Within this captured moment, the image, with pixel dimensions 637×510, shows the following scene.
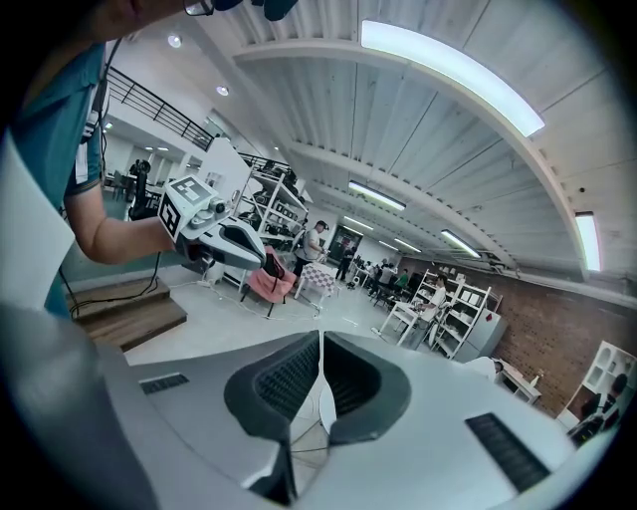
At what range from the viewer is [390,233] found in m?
5.513

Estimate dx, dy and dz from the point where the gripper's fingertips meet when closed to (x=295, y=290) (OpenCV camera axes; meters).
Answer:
(-0.631, 0.807, 3.425)

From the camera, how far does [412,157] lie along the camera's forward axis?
1807mm

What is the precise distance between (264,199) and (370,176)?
2.014 metres

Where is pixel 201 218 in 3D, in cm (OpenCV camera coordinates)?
(-18.1, -5.5, 18.8)

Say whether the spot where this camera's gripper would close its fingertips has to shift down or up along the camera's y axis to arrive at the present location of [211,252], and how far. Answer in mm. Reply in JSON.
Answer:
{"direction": "up", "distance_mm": 57}

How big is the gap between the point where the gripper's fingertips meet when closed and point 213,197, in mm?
246

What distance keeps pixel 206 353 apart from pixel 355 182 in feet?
11.482

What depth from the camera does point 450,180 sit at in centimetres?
176.1

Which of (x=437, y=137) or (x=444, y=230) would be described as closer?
(x=437, y=137)

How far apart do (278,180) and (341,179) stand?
6.706 feet

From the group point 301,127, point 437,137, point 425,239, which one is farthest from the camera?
point 425,239

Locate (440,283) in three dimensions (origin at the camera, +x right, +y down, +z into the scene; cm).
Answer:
(230.8, 55.5, 243.8)

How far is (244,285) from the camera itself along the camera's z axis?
2561mm

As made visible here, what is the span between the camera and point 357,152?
7.677 ft

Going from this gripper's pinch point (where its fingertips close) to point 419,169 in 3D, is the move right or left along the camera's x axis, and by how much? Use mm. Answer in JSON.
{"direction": "right", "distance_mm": 1581}

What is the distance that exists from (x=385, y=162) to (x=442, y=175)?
0.969 meters

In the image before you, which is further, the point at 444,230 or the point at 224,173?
the point at 224,173

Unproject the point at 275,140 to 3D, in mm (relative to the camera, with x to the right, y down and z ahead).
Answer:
(-918, -2257, 2481)

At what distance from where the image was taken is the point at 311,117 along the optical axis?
183.5cm

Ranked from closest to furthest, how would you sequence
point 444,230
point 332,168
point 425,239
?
point 444,230, point 332,168, point 425,239

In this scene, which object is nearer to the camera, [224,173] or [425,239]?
[425,239]

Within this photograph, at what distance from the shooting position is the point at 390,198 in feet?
8.920

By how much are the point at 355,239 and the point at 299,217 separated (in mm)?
2631

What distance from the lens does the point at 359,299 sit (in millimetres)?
5046

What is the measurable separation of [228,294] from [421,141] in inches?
142.05

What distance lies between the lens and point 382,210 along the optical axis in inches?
178.42
